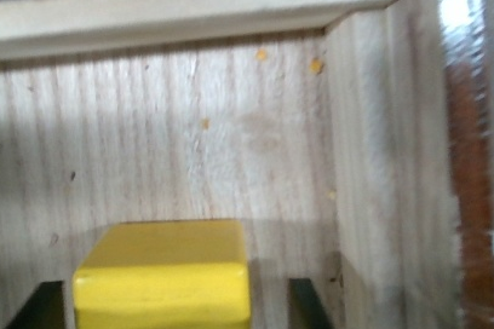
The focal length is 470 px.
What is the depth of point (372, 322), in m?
0.146
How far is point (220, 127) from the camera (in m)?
0.170
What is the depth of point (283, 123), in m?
0.169
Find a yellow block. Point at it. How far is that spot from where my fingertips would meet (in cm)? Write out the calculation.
Where the fingertips would meet: at (176, 295), depth ≈ 16.4 cm
Yellow block: at (160, 289), depth ≈ 12.8 cm
Ahead = object depth - fingertip depth = 12.8 - 16.4 = -3.6 cm
Right of the fingertips ≈ -0.2 cm
Down from the fingertips ≈ -1.5 cm
Straight-line distance = sqrt(ahead^2 + right^2 + down^2) = sqrt((-3.6)^2 + (-0.2)^2 + (-1.5)^2) = 3.9 cm
